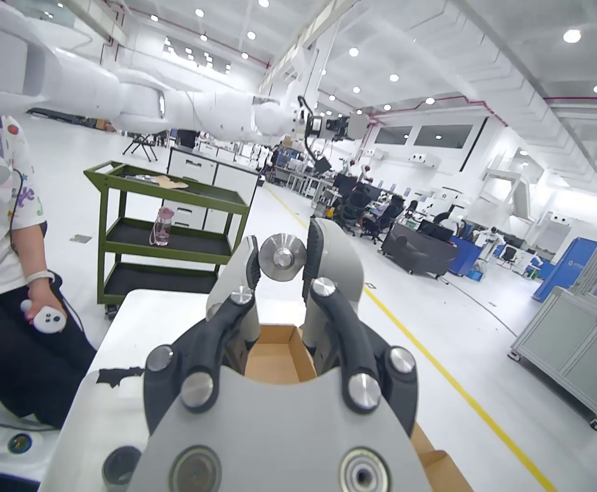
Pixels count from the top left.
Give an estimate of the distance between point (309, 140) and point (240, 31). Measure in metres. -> 6.603 m
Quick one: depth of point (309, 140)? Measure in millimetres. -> 616 mm
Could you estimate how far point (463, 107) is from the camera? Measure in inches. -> 193.5 in
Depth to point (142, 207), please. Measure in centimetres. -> 238.0 cm
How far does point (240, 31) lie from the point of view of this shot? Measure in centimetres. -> 509.6 cm
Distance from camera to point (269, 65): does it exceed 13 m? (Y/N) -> N
